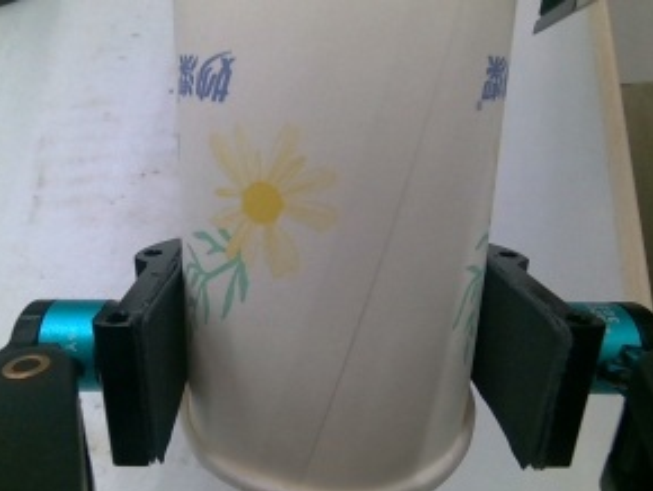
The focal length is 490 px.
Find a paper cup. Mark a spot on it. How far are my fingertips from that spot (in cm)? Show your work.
Where the fingertips would meet: pixel (323, 302), depth ≈ 11.4 cm
Paper cup: pixel (343, 93), depth ≈ 6.9 cm
Forward = object depth - fingertip depth = 6.9 - 11.4 = -4.5 cm
Right of the fingertips ≈ -0.1 cm
Down from the fingertips ≈ -3.2 cm
Straight-line distance = √(forward² + right² + down²) = √((-4.5)² + (-0.1)² + (-3.2)²) = 5.5 cm
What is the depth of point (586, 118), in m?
0.21
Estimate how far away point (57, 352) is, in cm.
7.1
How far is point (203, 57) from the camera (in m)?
0.07
